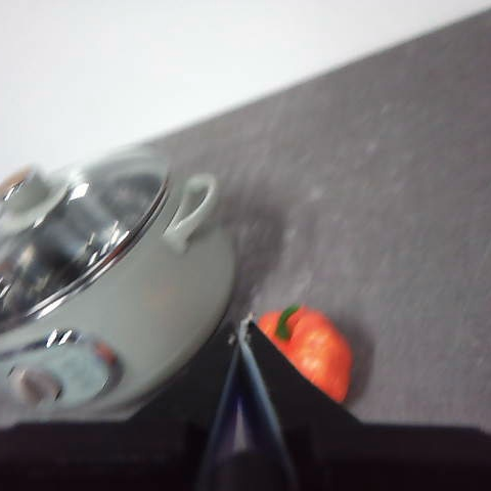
If the orange pumpkin slid straight away from the gripper, which way would it move across this image, left or right?
right
In the image, which direction should the lid be nudged to increase its distance from the orange pumpkin, right or left?
left
Sideways bump of the knob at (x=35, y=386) with the gripper: leading edge is right or left, camera view?
left
In pixel coordinates where y counts downward from the top row, which of the lid or the knob has the larger y value?
the knob
Cropping slivers off the image's upper edge, which object is lost sooner, the knob or the lid?
the lid
